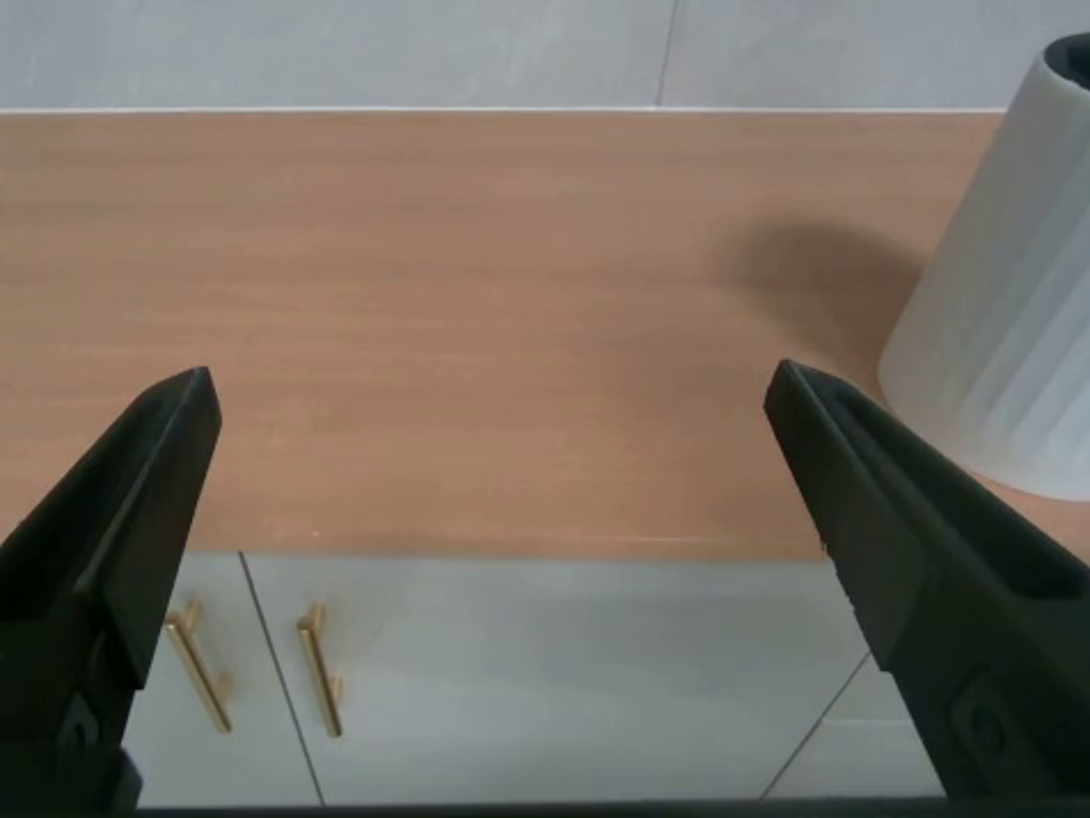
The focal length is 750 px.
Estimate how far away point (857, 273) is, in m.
0.587
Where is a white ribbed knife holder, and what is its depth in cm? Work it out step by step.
Location: (1027, 374)
Endpoints: (1028, 76), (1028, 489)
Size in pixels = 489 - 76 = 413 px
Actual size ≈ 21.4 cm
Depth = focal length * actual size / size in pixels = 750 * 21.4 / 413 = 38.9 cm
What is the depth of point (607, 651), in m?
0.491
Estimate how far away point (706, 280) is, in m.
0.580
